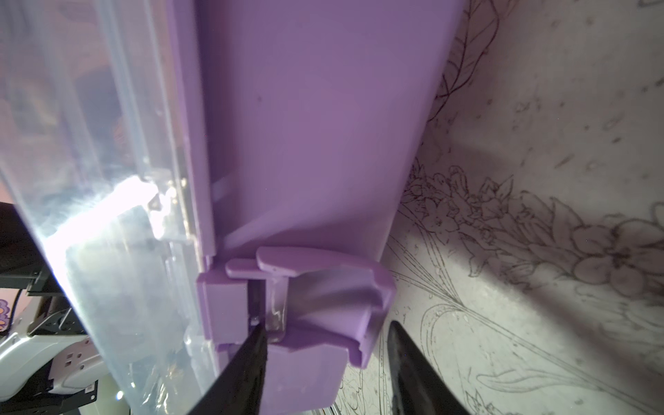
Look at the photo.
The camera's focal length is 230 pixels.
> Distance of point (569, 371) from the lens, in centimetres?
Close to 8.4cm.
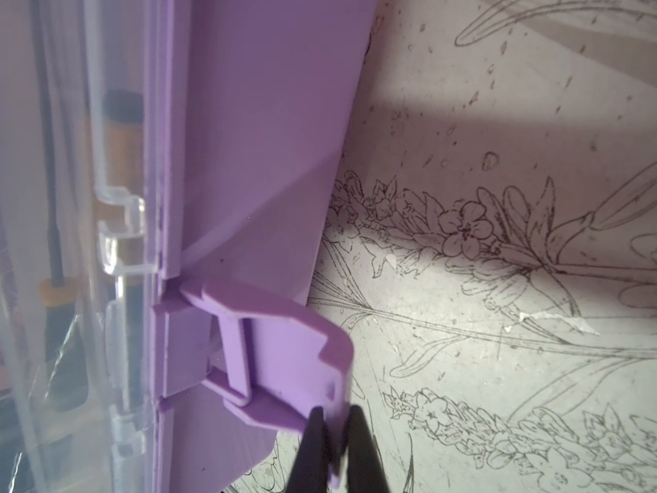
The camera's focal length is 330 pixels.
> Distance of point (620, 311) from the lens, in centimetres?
Close to 10.8cm.
